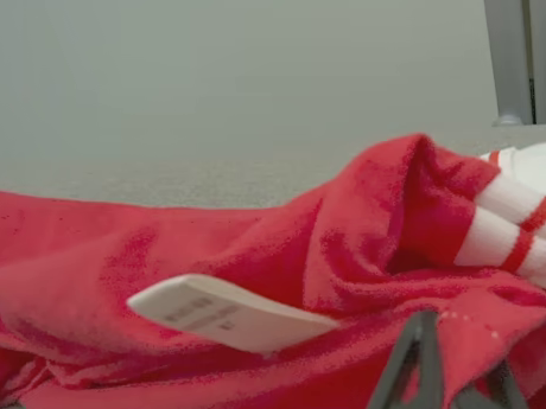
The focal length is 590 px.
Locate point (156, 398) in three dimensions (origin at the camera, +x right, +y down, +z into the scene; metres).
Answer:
(-0.035, 0.060, 0.187)

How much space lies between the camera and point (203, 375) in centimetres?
18.1

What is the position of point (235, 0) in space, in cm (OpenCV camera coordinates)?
(-3.6, -22.8, 71.8)

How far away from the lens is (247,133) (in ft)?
2.672

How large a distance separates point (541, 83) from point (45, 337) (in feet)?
1.788

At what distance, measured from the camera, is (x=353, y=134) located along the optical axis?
2.407ft

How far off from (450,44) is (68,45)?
1.682 feet

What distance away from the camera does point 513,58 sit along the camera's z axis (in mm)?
601

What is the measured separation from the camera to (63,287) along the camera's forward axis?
210mm

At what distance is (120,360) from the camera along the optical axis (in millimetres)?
212

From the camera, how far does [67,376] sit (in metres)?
0.228

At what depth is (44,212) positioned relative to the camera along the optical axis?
0.889 ft

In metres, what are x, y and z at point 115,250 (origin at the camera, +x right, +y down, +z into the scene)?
(-0.050, 0.016, 0.212)

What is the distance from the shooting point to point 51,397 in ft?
0.757
